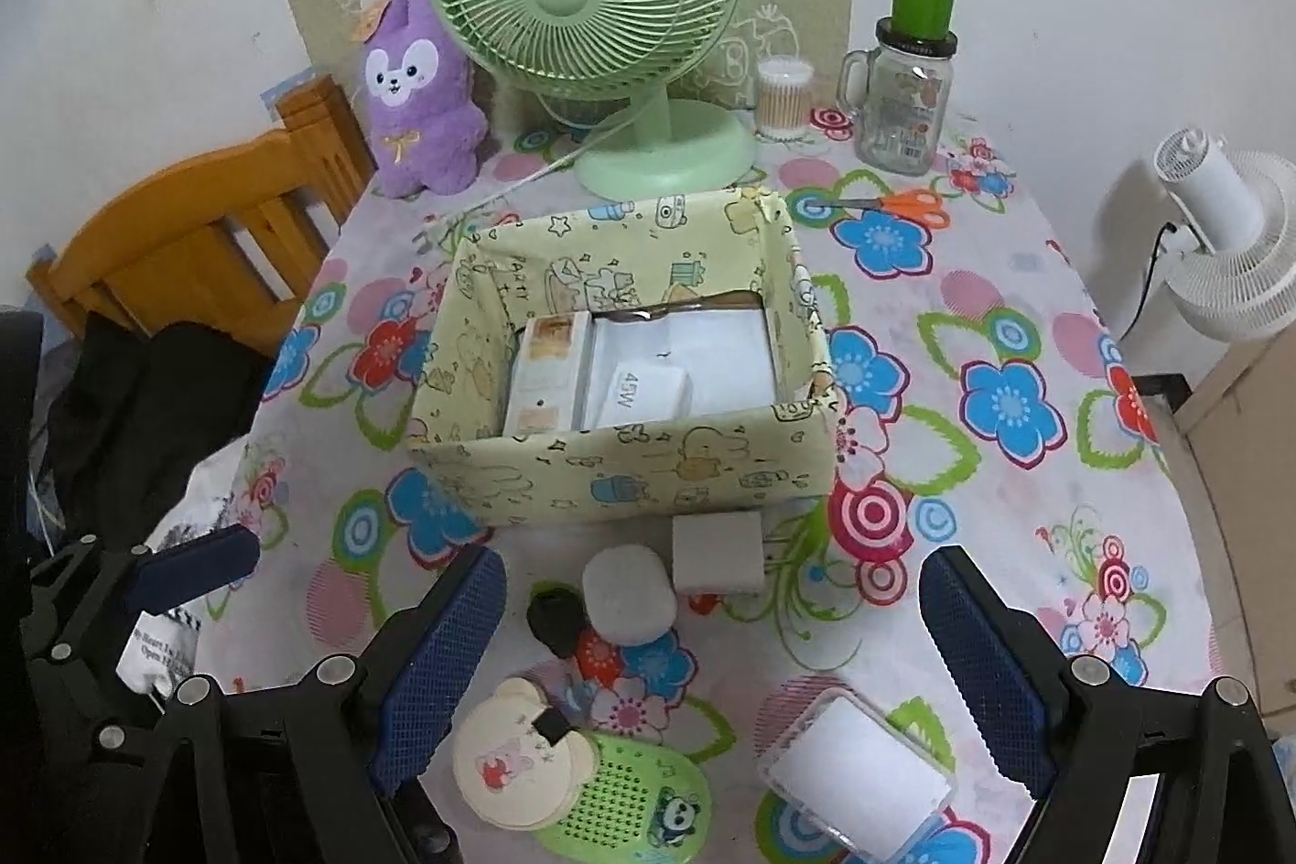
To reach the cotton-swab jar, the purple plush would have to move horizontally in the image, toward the right.
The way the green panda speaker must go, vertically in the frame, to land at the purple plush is up.
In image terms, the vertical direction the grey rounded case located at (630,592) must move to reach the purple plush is up.
